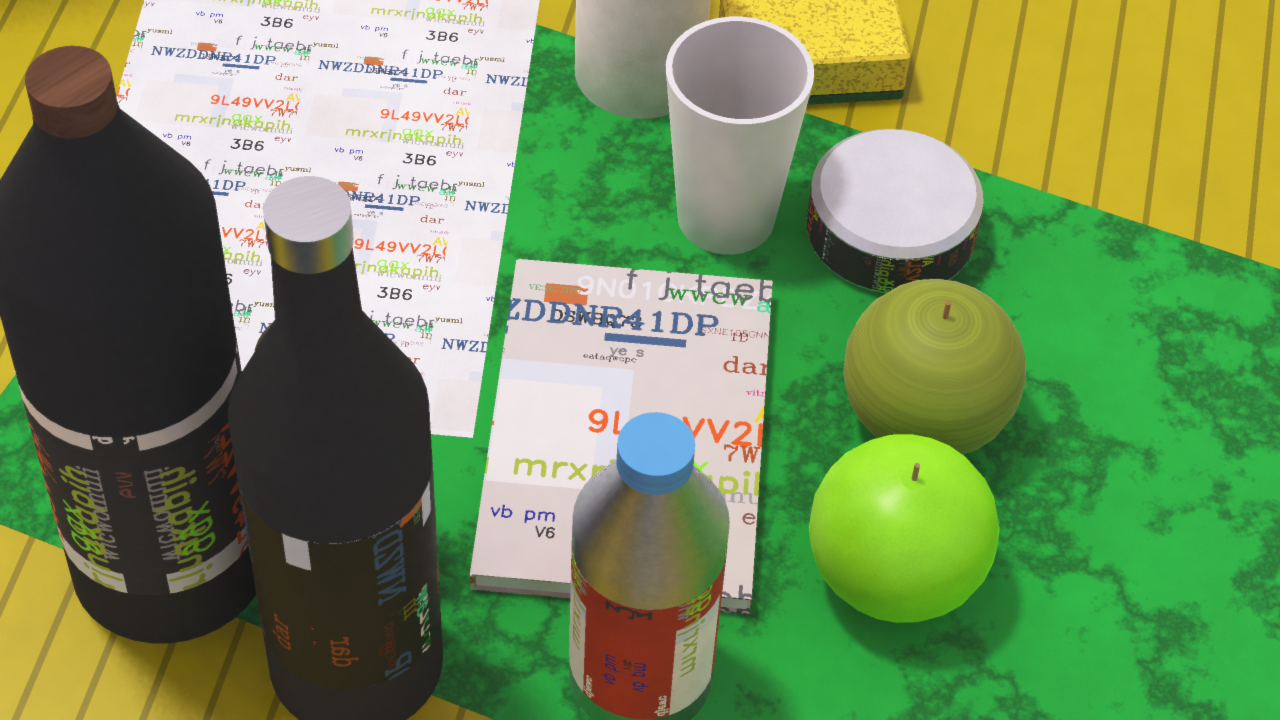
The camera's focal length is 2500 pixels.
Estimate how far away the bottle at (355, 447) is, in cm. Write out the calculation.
True span ≈ 7.3 cm
Edge pixels: (234, 455), (430, 443)
Span in pixels = √((430 − 234)² + (455 − 443)²) = 196 px
Distance from the camera = focal length × true span ÷ span in pixels = 2500 × 7.3 ÷ 196 = 93.1 cm
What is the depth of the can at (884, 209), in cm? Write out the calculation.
True span ≈ 8.4 cm
Edge pixels: (809, 197), (978, 225)
Span in pixels = √((978 − 809)² + (225 − 197)²) = 171 px
Distance from the camera = focal length × true span ÷ span in pixels = 2500 × 8.4 ÷ 171 = 122.8 cm
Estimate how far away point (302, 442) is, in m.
0.915
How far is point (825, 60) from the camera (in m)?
1.283
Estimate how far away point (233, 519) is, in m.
1.056
